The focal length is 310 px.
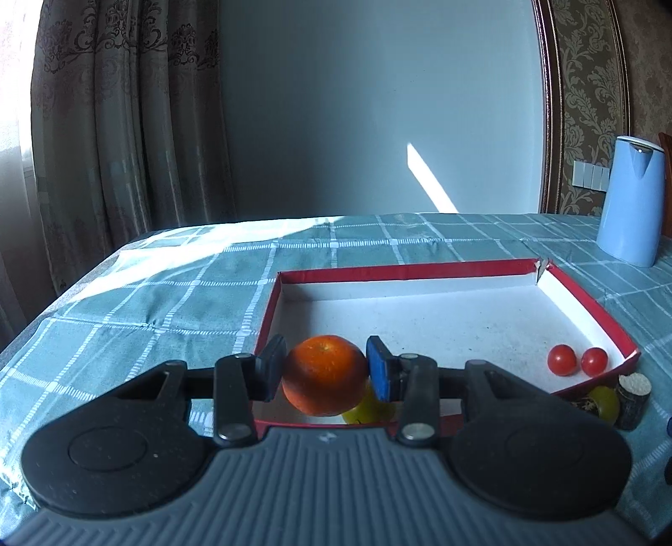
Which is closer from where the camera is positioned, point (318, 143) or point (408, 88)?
point (408, 88)

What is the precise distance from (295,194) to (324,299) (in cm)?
95.2

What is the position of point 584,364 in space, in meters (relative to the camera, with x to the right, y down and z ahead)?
(0.214, 0.082, 0.185)

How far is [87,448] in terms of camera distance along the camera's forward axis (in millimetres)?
42

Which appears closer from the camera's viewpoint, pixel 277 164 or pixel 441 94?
pixel 441 94

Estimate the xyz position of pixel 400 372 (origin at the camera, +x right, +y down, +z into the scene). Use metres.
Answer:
(0.025, 0.036, 0.100)

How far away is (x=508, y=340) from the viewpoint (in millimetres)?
247

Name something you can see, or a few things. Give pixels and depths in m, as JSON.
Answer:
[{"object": "green fruit", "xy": [370, 410], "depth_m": 0.159}]

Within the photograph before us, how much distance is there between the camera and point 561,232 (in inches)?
20.03

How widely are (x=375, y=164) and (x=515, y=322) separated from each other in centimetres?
92.8

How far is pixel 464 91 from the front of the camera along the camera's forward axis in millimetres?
893

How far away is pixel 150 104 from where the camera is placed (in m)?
0.754

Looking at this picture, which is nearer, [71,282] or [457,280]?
[457,280]

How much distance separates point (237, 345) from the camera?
26.7cm

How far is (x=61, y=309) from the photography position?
0.314 meters

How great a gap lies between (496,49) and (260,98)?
919 mm

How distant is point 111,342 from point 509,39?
52.69 inches

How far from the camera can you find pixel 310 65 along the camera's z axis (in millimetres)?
998
